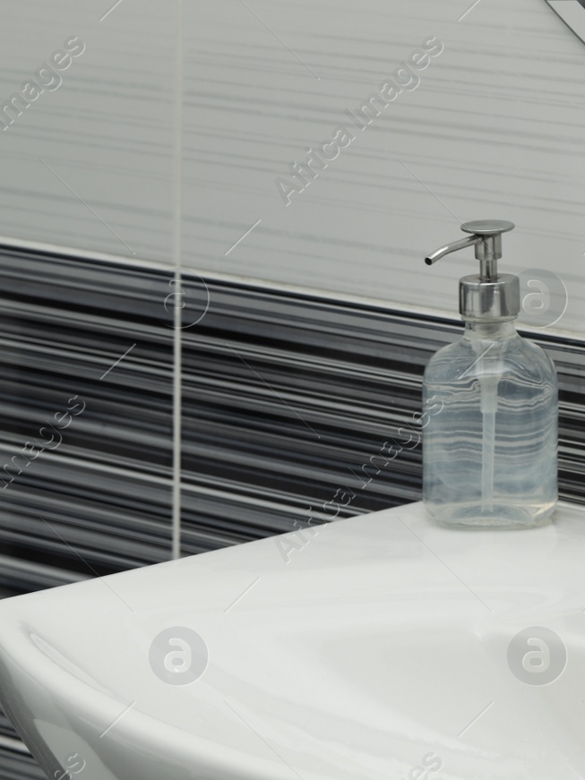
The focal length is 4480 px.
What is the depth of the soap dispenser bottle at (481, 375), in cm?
230.4
